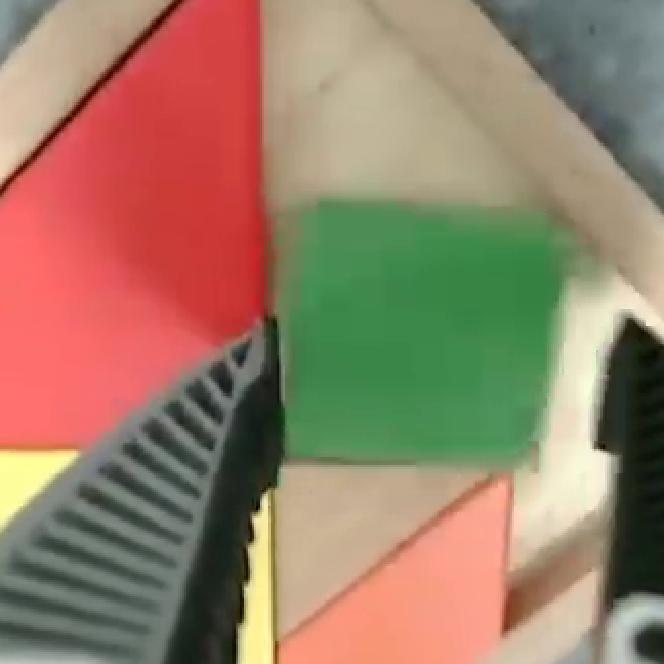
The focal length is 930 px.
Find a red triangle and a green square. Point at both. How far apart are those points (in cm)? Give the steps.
Red triangle: at (117, 263), depth ≈ 12.6 cm
Green square: at (417, 314), depth ≈ 12.3 cm
Gap across the image ≈ 4.1 cm
Depth gap = 12.6 - 12.3 = 0.3 cm
Distance = √(gap across the image² + depth gap²) = √(4.1² + 0.3²) = 4.1 cm
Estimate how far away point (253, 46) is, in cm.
11.3
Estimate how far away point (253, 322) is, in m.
0.128
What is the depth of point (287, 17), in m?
0.115
